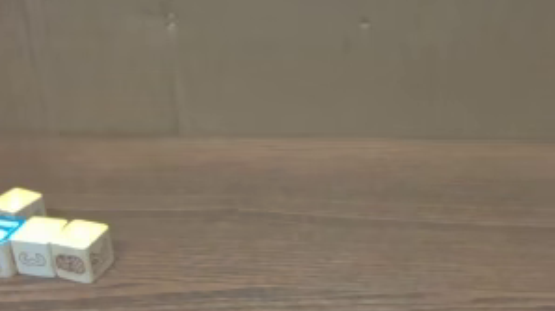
Prompt: Tell me how far into the scene the surface at (192,120) sits, measured from the camera.
(A) 645 mm
(B) 962 mm
Response: (A) 645 mm

Prompt: From the surface at (142,129), how far is the surface at (192,120)?
(A) 118 mm
(B) 242 mm
(C) 28 mm
(D) 57 mm
Response: (D) 57 mm

Prompt: camera to the surface at (541,177) distance pls
(A) 333 mm
(B) 540 mm
Response: (B) 540 mm

Prompt: So is the surface at (142,129) further from the camera than 1000 mm, would you say?
(A) No
(B) Yes
Response: (A) No

Prompt: i need the depth for the surface at (0,142)
(A) 1194 mm
(B) 653 mm
(C) 358 mm
Response: (B) 653 mm

Prompt: farther from camera: the surface at (362,226) than the surface at (351,168)?
(A) No
(B) Yes
Response: (A) No

Prompt: What's the camera depth reading for the surface at (373,272)?
(A) 909 mm
(B) 92 mm
(C) 197 mm
(D) 423 mm
Response: (D) 423 mm

